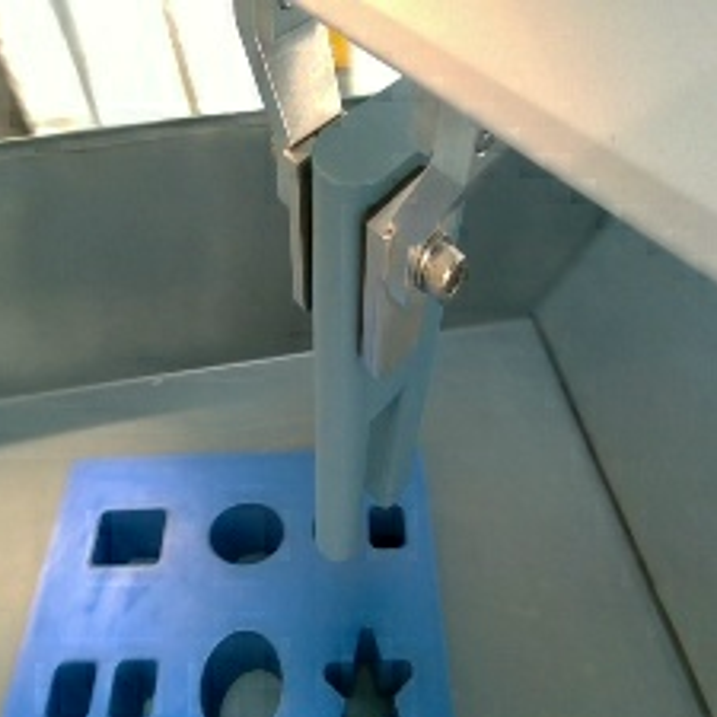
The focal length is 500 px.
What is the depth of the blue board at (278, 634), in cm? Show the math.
Physical size ≈ 22.3 cm
Edges: (30, 634), (441, 634)
Size in the image = 441 - 30 = 411 px
Distance = focal length * physical size / size in the image = 500 * 22.3 / 411 = 27.1 cm
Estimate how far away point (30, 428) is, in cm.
40.0
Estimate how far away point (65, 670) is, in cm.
26.2
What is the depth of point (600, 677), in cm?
30.0
